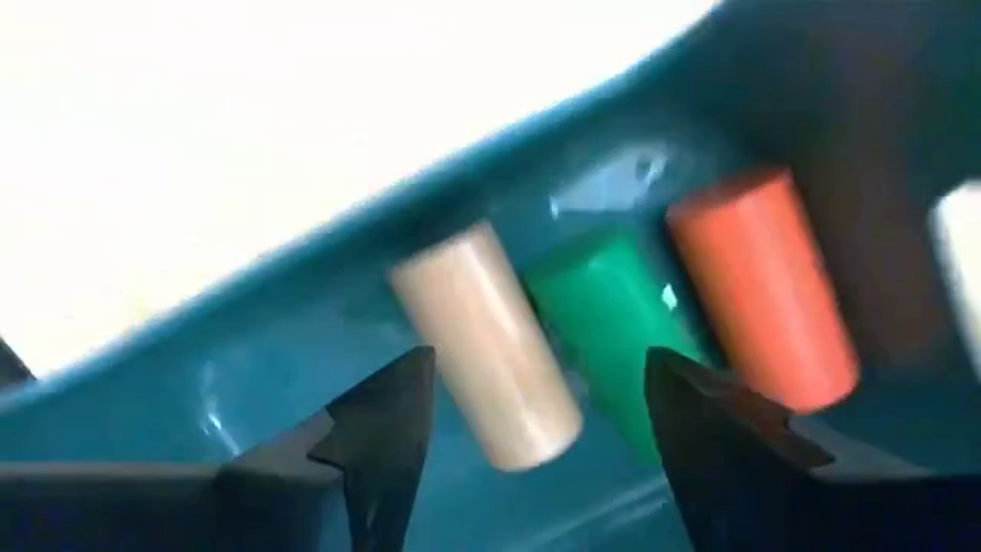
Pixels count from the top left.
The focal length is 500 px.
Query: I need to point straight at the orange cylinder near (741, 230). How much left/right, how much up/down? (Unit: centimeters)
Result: right: 5.4, up: 2.2
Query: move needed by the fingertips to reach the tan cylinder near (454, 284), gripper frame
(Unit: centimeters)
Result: left: 2.1, up: 1.1, forward: 2.0
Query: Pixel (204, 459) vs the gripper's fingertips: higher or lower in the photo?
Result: lower
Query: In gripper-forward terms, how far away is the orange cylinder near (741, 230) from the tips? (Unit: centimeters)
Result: 3.1
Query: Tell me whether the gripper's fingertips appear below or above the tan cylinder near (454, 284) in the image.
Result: below
